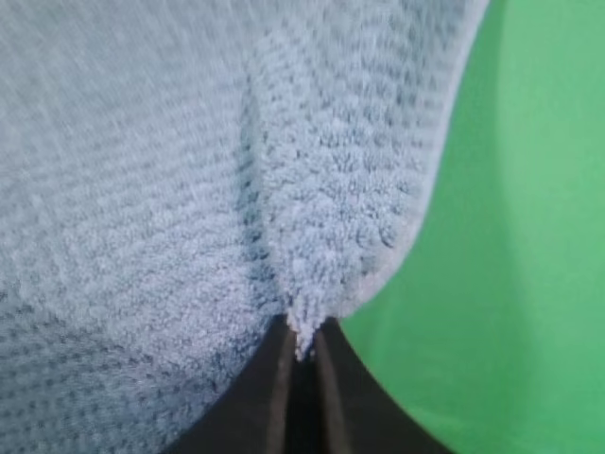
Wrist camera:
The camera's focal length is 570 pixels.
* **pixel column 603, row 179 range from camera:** 0.23m
